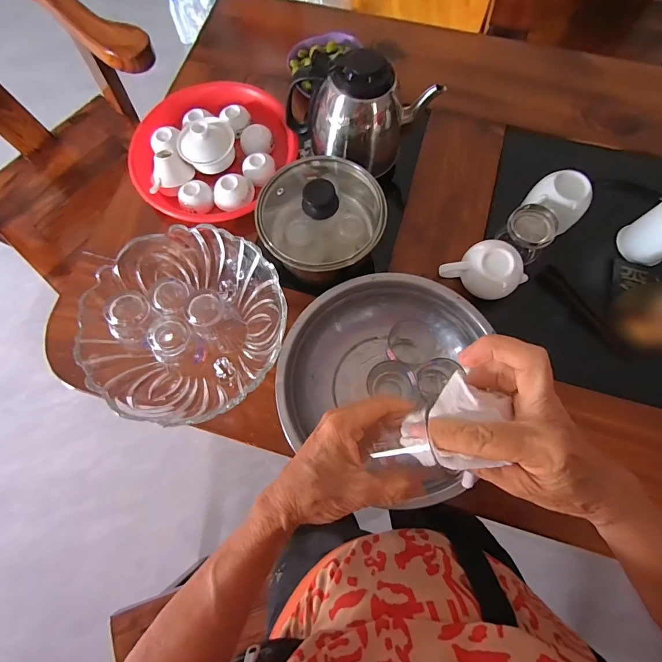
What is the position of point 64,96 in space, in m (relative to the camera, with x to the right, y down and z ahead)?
(-1.157, -1.019, 1.607)

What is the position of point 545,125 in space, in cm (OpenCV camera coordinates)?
(35.6, -34.2, 61.4)

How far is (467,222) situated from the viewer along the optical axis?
548 mm

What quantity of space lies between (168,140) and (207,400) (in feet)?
1.364

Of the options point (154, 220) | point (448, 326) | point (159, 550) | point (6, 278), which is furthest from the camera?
point (6, 278)

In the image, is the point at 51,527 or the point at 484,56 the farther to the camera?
the point at 51,527

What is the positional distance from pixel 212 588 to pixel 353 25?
851 mm

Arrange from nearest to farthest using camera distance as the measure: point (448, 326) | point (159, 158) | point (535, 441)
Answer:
point (535, 441) < point (448, 326) < point (159, 158)

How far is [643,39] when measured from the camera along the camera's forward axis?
114.5cm

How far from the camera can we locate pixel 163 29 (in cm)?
169.4

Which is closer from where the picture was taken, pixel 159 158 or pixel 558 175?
pixel 558 175

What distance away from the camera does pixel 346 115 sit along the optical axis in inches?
19.38

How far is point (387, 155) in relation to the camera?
0.548 metres

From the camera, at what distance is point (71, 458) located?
3.797ft

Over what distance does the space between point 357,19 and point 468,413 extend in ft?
2.466

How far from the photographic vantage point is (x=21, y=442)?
46.49 inches

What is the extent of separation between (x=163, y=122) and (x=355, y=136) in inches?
12.46

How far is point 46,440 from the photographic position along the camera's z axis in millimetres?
1161

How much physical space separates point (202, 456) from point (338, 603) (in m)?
0.879

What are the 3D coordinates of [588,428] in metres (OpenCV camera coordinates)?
(0.327, 0.124, 0.470)

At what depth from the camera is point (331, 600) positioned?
340mm

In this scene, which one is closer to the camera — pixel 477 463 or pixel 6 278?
pixel 477 463

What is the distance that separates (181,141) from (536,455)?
59.5 centimetres
